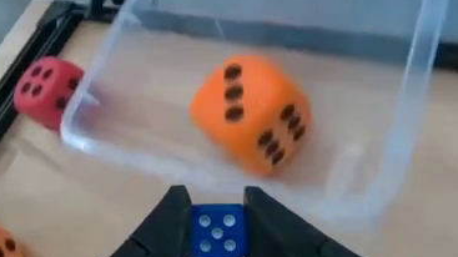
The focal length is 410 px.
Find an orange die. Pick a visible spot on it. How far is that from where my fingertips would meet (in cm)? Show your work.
Where the fingertips would meet: pixel (220, 205), depth ≈ 10.9 cm
Orange die: pixel (252, 112), depth ≈ 33.8 cm
Ahead = object depth - fingertip depth = 33.8 - 10.9 = 22.9 cm
Right of the fingertips ≈ 4.9 cm
Down from the fingertips ≈ -3.8 cm
Distance = √(ahead² + right² + down²) = √(22.9² + 4.9² + (-3.8)²) = 23.7 cm
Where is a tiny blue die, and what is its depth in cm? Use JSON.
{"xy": [219, 231], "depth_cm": 9.7}
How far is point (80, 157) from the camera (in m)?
0.530
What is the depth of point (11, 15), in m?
2.769
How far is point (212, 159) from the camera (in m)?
0.434
